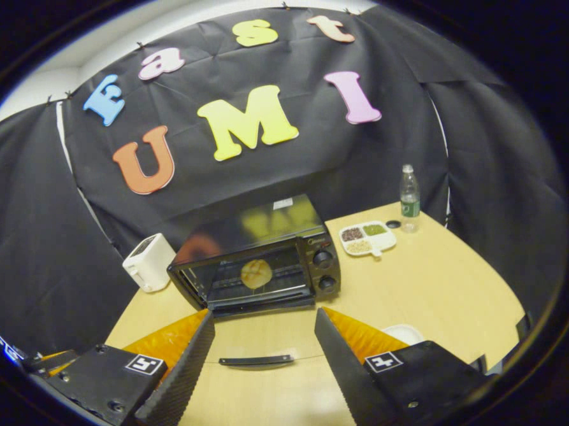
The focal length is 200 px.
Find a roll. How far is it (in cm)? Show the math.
Location: (257, 274)
Opposite edges: (241, 281), (270, 267)
Span in the image = √((270 − 241)² + (281 − 267)²) = 32 px
Physical span ≈ 8.3 cm
Distance = focal length × physical span / span in the image = 200 × 8.3 / 32 = 51.9 cm
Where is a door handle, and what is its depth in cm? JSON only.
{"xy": [257, 360], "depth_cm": 31.9}
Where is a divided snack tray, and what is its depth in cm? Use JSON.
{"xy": [367, 239], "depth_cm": 53.4}
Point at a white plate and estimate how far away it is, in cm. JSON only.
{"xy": [403, 332], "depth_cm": 26.9}
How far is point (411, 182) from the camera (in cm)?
44.5
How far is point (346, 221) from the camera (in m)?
0.688
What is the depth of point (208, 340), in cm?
12.3
